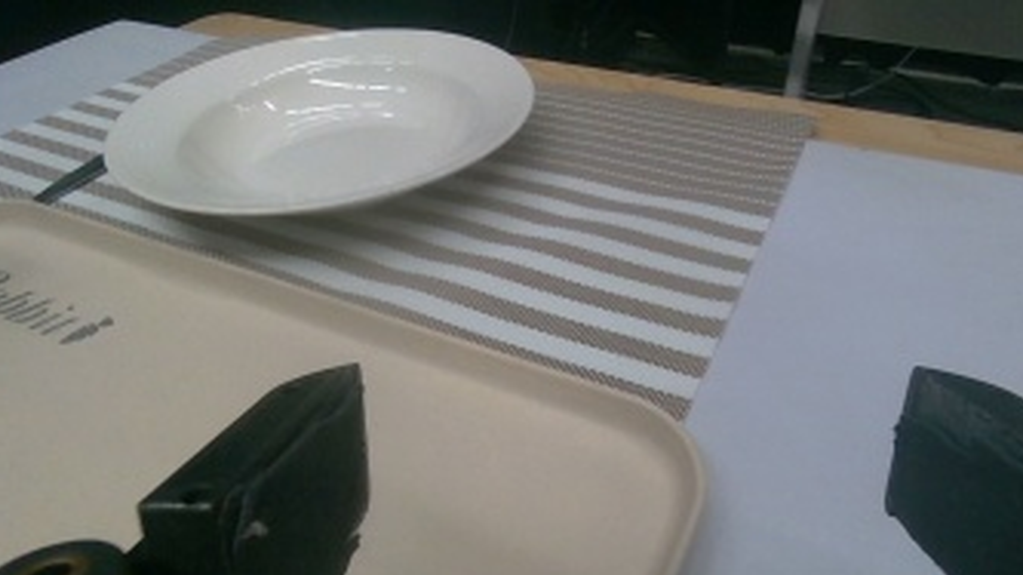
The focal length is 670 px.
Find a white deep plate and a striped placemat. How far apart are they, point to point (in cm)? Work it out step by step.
White deep plate: pixel (321, 121), depth ≈ 39.4 cm
Striped placemat: pixel (569, 253), depth ≈ 30.2 cm
Offset in the image plane ≈ 17.4 cm
Depth offset = 39.4 - 30.2 = 9.2 cm
Distance = sqrt(offset in the image plane^2 + depth offset^2) = sqrt(17.4^2 + 9.2^2) = 19.7 cm
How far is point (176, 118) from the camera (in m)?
0.35
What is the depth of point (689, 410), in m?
0.23
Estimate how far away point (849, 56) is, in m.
1.86
